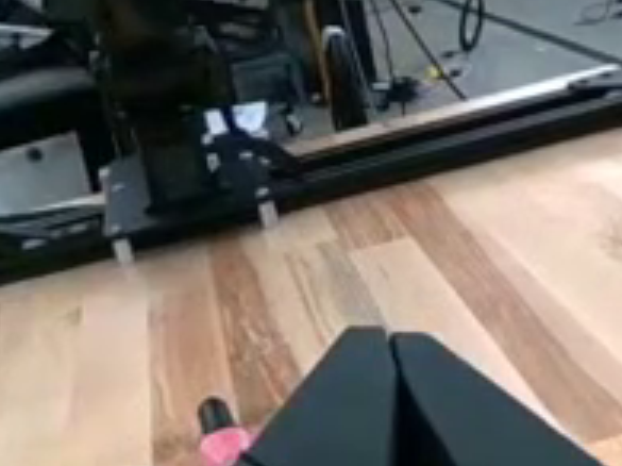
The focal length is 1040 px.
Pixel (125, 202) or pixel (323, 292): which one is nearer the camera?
pixel (323, 292)
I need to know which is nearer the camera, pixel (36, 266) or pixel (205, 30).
pixel (205, 30)
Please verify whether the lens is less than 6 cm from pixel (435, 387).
no
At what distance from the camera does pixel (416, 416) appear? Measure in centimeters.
8.4 cm
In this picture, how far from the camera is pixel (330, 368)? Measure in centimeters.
9.3 cm
